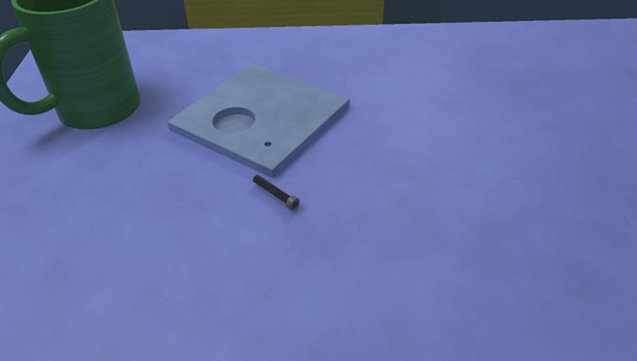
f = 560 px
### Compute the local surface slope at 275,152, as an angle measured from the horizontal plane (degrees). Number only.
0

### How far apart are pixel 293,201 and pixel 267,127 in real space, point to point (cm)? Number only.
8

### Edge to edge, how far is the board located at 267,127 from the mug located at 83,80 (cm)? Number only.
4

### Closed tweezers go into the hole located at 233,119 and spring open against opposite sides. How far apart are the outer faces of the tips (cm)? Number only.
3

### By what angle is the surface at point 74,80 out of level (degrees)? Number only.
90

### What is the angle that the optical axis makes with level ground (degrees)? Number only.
43

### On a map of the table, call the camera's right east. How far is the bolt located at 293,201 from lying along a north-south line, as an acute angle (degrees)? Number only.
46

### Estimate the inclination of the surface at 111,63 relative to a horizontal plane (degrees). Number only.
90

